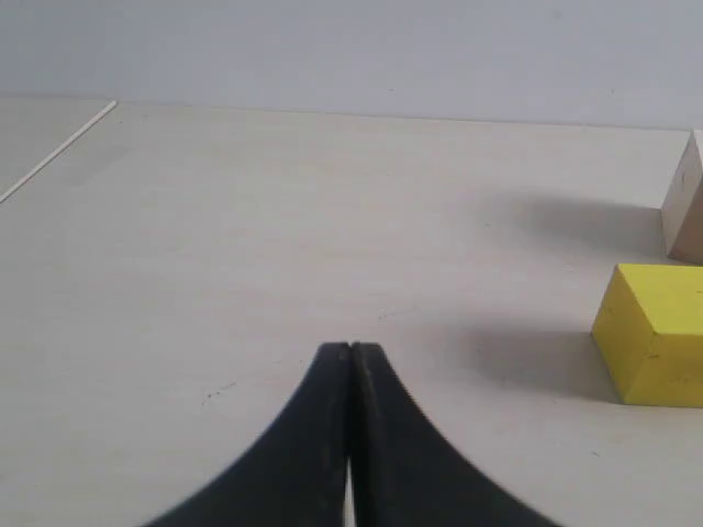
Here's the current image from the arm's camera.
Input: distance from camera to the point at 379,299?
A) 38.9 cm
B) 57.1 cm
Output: A
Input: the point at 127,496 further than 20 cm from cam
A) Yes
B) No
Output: A
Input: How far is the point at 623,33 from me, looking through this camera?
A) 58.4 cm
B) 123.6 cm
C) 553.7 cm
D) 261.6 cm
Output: A
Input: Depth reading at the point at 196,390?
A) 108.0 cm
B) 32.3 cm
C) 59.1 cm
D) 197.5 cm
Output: B
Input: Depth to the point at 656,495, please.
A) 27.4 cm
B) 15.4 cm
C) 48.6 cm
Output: A
